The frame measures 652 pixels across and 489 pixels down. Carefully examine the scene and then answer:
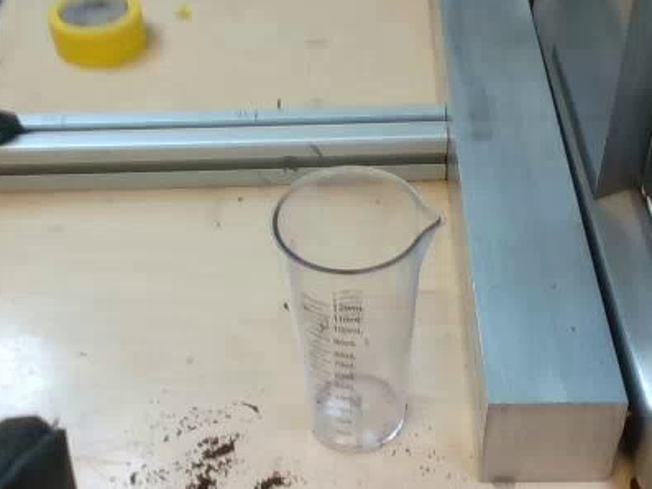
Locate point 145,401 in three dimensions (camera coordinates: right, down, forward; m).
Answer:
(-0.076, 0.066, 0.425)

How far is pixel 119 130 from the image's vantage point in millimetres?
530

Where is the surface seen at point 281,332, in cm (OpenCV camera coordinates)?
(-2.0, 4.0, 44.9)

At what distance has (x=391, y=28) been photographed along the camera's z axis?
631mm

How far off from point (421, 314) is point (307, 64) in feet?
0.702

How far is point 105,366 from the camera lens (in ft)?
1.444

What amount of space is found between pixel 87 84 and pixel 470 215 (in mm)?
277

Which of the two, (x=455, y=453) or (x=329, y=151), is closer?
(x=455, y=453)

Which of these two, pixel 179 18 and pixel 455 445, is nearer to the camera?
pixel 455 445

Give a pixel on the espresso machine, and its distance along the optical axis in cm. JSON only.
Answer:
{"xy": [619, 53], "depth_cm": 39.7}

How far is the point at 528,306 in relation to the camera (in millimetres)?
389

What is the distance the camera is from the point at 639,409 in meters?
0.354

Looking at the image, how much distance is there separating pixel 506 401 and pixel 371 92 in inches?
10.68

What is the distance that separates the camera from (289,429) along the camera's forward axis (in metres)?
0.410

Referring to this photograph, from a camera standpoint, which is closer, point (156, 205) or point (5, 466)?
point (5, 466)

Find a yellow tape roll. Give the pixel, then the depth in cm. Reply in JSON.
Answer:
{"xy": [97, 25], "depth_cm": 60.8}

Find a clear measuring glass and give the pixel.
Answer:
(352, 307)

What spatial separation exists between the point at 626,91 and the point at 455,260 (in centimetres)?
11.3

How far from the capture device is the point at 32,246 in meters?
0.500

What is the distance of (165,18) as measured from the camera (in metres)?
0.651
